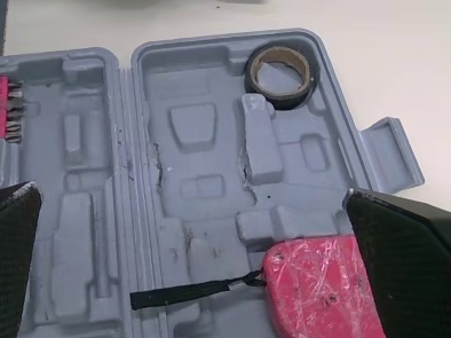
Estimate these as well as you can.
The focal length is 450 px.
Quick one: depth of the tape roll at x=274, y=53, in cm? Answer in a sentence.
In camera coordinates, the tape roll at x=274, y=53 has a depth of 27.7 cm.
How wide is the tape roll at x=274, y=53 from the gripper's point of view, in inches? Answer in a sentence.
To fit around the tape roll at x=274, y=53, the fingers should spread 1.6 in.
